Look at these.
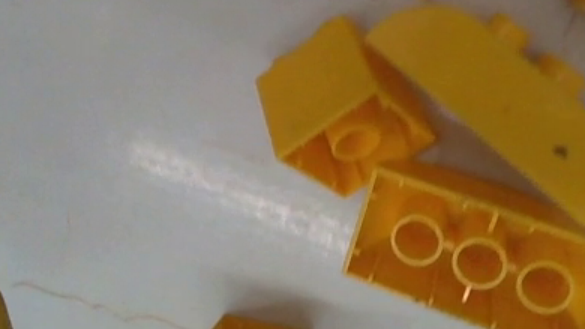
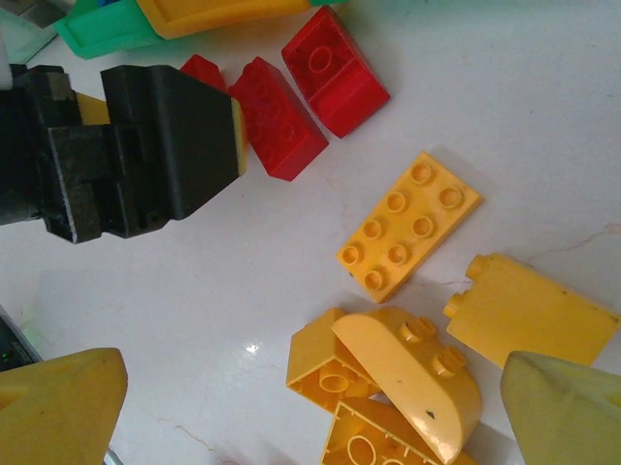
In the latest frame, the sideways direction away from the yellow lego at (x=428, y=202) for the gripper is left.
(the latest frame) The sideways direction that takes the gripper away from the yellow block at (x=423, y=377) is left.
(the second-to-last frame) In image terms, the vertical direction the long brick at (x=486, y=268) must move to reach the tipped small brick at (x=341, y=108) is up.
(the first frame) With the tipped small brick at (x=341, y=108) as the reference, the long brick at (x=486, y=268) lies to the right in the picture.
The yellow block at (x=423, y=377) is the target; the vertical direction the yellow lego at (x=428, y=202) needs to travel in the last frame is down.
